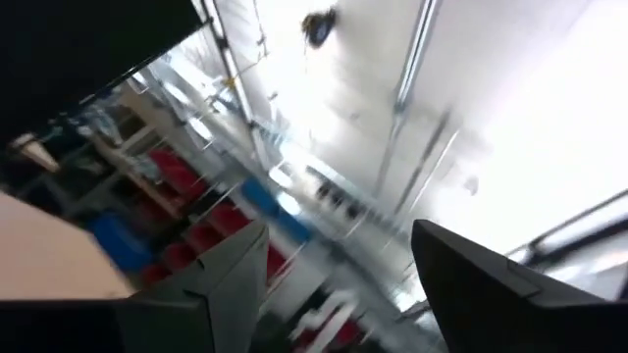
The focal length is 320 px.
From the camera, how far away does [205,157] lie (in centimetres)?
391.5

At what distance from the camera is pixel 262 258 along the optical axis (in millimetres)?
89

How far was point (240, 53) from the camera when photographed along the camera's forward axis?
10.636 feet

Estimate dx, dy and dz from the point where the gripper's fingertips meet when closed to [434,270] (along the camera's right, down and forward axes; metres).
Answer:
(0.025, 0.008, -0.015)

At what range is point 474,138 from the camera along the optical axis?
2173 mm

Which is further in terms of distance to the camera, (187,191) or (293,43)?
(187,191)

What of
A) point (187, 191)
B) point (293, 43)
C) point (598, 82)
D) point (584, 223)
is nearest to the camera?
point (598, 82)

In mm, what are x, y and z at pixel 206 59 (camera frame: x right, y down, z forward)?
(-1276, -1400, 3677)

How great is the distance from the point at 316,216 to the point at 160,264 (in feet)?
6.25

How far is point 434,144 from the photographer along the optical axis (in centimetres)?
244.6

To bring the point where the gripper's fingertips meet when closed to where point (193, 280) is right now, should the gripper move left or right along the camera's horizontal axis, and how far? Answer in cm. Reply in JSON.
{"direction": "left", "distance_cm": 3.5}

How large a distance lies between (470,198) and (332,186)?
71.61 inches

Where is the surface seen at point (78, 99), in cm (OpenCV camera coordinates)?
(-69.0, -23.3, 91.5)

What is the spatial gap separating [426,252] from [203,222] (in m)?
3.59

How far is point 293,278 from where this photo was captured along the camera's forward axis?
139.60 inches

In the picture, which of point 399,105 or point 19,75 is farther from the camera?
point 399,105

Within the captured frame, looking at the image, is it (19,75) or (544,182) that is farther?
(544,182)

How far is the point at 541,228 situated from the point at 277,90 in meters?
2.61

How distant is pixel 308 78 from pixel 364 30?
0.81 metres

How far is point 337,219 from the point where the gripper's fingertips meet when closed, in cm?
409.8

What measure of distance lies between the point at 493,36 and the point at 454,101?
485 millimetres

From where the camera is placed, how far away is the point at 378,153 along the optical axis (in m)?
2.96

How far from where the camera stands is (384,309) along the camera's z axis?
4.06 metres

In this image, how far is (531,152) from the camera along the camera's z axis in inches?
77.53

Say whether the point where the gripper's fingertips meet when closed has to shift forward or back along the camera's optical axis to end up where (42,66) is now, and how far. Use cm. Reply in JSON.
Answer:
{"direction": "forward", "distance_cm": 72.3}

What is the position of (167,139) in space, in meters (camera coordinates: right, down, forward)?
(-1.746, -0.468, 3.708)

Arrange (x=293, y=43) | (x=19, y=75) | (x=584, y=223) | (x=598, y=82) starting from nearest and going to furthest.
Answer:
1. (x=19, y=75)
2. (x=598, y=82)
3. (x=584, y=223)
4. (x=293, y=43)
